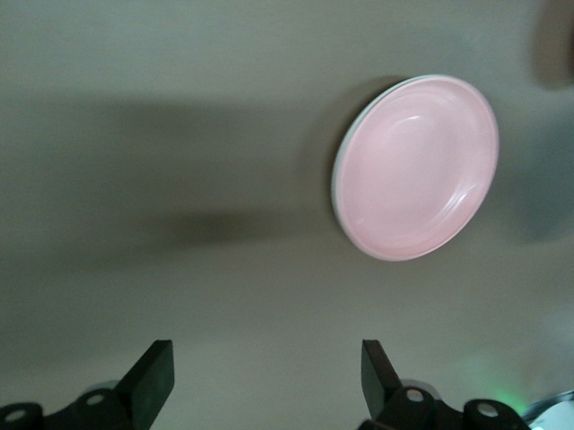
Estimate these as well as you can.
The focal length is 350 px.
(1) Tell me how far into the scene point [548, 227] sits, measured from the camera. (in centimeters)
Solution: Maybe 53.1 cm.
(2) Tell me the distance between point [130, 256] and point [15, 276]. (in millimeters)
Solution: That's roughly 94 mm.
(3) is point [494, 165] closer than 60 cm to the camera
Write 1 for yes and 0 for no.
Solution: 1
